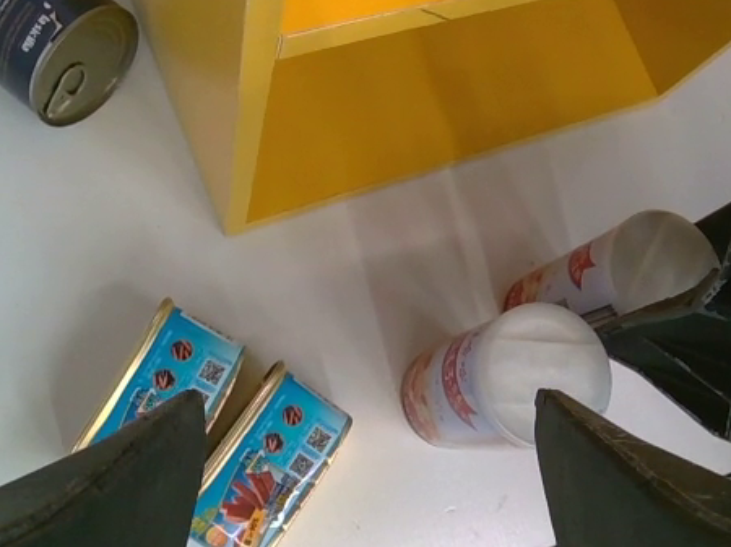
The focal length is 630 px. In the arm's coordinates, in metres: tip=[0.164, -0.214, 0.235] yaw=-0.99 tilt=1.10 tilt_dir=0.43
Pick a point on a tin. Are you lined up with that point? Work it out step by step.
Tin: at (263, 474)
Going straight down, the gripper lands at: (277, 437)
Error right in the image: about -0.007 m
Error up in the image: about -0.018 m
Image right, in the arm's axes = (cos(yaw), sin(yaw)) = (cos(-0.99), sin(-0.99)) = (0.549, -0.836)
Image up, in the arm's axes = (-sin(yaw), cos(yaw)) = (0.836, 0.549)
Move = error right * image right + error up * image up = -0.007 * (0.549, -0.836) + (-0.018) * (0.836, 0.549) = (-0.019, -0.004) m
Target = tip + move = (0.164, -0.214) + (-0.019, -0.004) = (0.145, -0.218) m
Length of the move = sqrt((-0.019)^2 + (-0.004)^2) = 0.019 m
Lined up (within 0.02 m)? 0.019 < 0.02, so yes
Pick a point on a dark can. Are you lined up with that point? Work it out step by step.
Dark can: at (7, 0)
Going straight down, the gripper lands at: (277, 437)
Error right in the image: about -0.135 m
Error up in the image: about 0.204 m
Image right, in the arm's axes = (cos(yaw), sin(yaw)) = (cos(-0.99), sin(-0.99)) = (0.549, -0.836)
Image up, in the arm's axes = (-sin(yaw), cos(yaw)) = (0.836, 0.549)
Move = error right * image right + error up * image up = -0.135 * (0.549, -0.836) + 0.204 * (0.836, 0.549) = (0.096, 0.225) m
Target = tip + move = (0.164, -0.214) + (0.096, 0.225) = (0.260, 0.011) m
Length of the move = sqrt(0.096^2 + 0.225^2) = 0.245 m
Lined up (within 0.02 m)? 0.245 >= 0.02, so no
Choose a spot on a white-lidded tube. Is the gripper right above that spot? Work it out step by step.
White-lidded tube: at (468, 390)
Going straight down, the gripper lands at: (277, 437)
Error right in the image: about 0.078 m
Error up in the image: about 0.019 m
Image right, in the arm's axes = (cos(yaw), sin(yaw)) = (cos(-0.99), sin(-0.99)) = (0.549, -0.836)
Image up, in the arm's axes = (-sin(yaw), cos(yaw)) = (0.836, 0.549)
Move = error right * image right + error up * image up = 0.078 * (0.549, -0.836) + 0.019 * (0.836, 0.549) = (0.059, -0.055) m
Target = tip + move = (0.164, -0.214) + (0.059, -0.055) = (0.223, -0.269) m
Length of the move = sqrt(0.059^2 + (-0.055)^2) = 0.081 m
Lined up (within 0.02 m)? 0.081 >= 0.02, so no
